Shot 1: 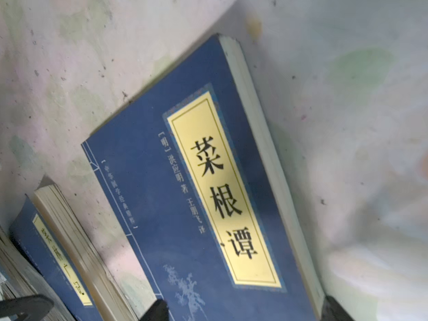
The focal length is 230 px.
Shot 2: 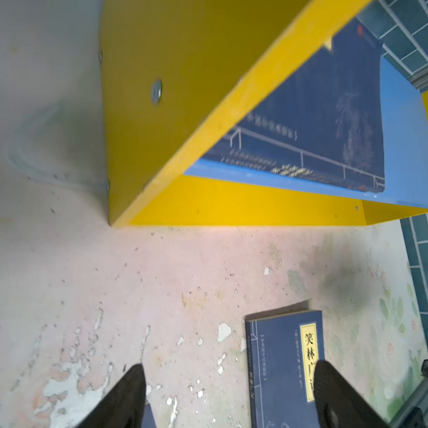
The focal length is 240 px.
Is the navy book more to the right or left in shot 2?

Right

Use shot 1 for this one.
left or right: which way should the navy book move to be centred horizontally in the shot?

Right

